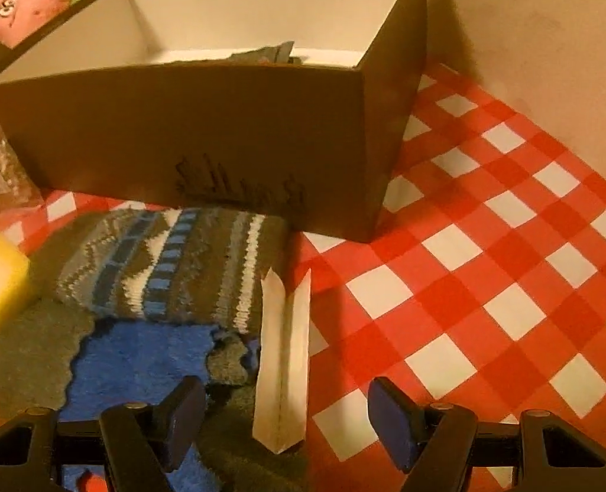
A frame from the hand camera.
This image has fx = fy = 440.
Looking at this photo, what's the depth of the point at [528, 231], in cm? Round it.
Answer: 25 cm
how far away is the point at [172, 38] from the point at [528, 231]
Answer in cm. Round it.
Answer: 43 cm
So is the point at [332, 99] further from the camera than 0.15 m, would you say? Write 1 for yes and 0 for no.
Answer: 1
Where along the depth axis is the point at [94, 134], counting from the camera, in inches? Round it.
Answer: 11 in
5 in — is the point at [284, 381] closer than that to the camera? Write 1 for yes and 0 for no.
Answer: 0
